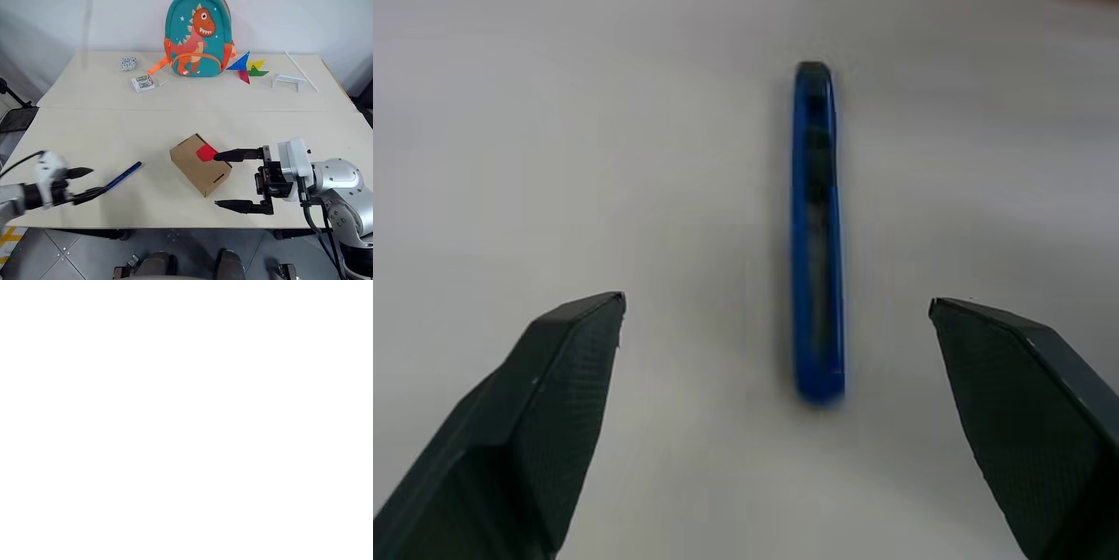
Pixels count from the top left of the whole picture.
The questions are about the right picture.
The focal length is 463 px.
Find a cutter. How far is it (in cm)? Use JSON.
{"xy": [817, 234], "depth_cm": 15.8}
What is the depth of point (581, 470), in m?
0.077
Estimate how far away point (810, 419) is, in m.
0.133
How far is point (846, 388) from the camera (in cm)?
13.8
